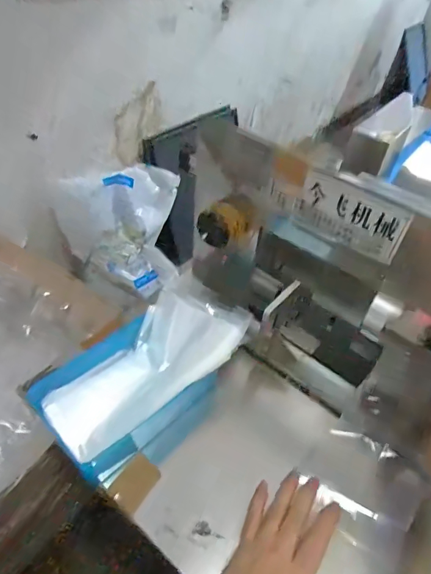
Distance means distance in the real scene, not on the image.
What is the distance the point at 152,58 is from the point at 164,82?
118mm

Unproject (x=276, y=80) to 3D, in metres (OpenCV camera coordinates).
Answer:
(0.319, -1.076, 2.062)

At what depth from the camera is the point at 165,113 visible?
1.64 meters

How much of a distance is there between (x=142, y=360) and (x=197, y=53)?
1482 millimetres

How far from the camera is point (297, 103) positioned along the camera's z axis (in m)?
2.40

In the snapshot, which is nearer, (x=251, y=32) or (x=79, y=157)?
(x=79, y=157)

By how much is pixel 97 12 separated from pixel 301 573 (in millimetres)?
1408

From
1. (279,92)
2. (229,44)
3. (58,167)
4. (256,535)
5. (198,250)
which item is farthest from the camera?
(279,92)

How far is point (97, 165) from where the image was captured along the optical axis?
1.32 meters

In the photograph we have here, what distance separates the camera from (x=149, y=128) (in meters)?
1.60

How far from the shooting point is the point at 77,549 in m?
0.43

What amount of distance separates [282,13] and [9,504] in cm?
206.9

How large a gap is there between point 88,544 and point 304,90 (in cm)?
250.3

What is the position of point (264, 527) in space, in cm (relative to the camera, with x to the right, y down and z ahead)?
(4.9, 24.2, 39.9)

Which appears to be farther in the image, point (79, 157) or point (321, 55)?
point (321, 55)

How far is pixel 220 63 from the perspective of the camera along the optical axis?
1706mm

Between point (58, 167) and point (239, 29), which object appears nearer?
point (58, 167)

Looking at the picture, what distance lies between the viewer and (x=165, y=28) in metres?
1.41

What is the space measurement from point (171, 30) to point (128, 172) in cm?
53.1

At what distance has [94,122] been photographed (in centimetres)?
130.7

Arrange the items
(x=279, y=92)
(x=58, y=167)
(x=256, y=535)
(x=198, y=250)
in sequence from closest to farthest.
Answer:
(x=256, y=535)
(x=198, y=250)
(x=58, y=167)
(x=279, y=92)

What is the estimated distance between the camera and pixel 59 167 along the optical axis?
1.26m

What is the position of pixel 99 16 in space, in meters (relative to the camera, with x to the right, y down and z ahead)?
(-0.345, -0.805, 1.179)
